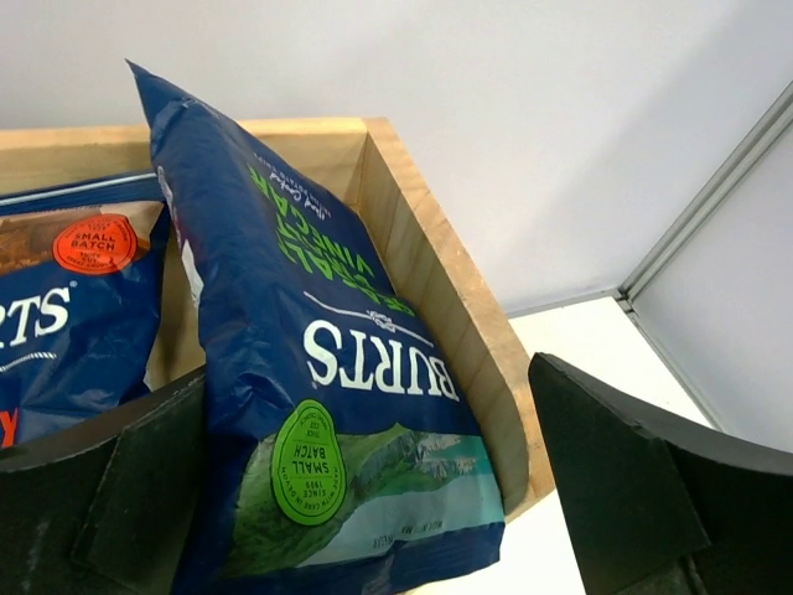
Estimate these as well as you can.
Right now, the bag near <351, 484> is 1.5 inches from the gripper tips.
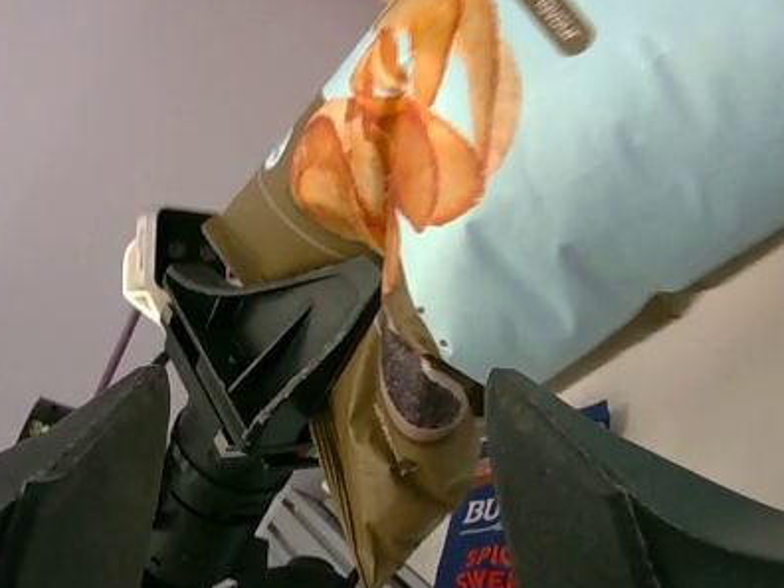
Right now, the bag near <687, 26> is 4.4 inches from the gripper tips.
